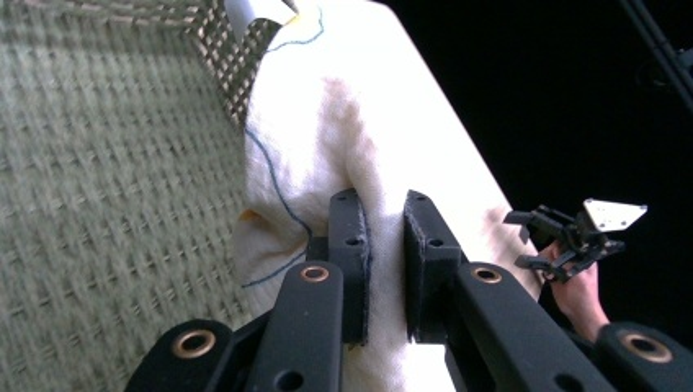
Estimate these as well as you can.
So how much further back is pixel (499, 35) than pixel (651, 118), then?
Pixel (499, 35) sits 188 mm further back.
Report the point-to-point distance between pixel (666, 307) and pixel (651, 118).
About 712 mm apart.
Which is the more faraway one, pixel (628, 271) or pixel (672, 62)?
Pixel (628, 271) is farther.
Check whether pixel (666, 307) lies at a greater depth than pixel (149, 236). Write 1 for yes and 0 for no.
1
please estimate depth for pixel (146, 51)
Close to 279 mm.
